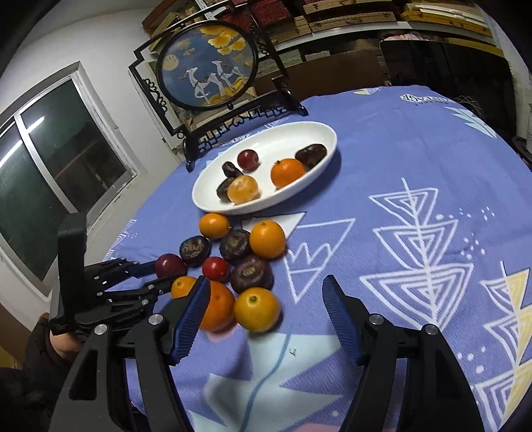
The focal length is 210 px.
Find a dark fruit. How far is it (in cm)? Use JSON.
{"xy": [253, 272], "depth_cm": 18.2}
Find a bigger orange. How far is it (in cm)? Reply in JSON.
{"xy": [218, 315], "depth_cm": 15.5}
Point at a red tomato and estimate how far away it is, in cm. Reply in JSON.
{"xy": [215, 269], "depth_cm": 20.0}
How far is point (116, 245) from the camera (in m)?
0.419
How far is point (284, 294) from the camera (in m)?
0.174
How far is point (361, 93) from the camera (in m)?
0.511
